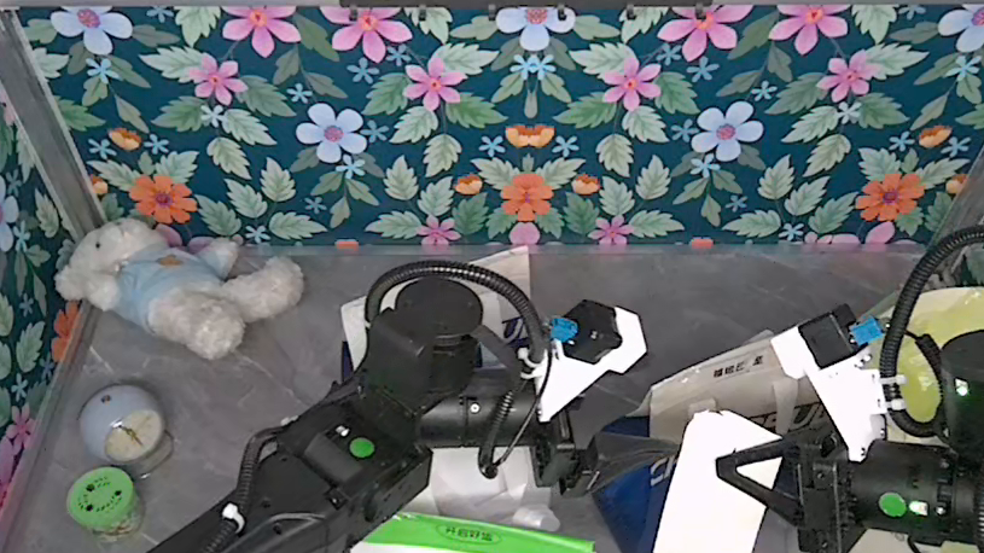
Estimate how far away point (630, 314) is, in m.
0.579
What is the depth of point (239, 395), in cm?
107.8
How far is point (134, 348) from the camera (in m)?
1.118
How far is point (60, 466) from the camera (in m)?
1.021
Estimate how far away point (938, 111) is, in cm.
109.6
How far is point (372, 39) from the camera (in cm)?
102.2
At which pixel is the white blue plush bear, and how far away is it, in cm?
(182, 292), 106.8 cm
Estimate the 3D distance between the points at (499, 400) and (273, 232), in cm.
73.6
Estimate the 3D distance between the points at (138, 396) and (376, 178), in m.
0.417
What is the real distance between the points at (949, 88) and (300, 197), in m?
0.832
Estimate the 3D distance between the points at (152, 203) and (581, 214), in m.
0.585
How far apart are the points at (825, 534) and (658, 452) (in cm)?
12.3
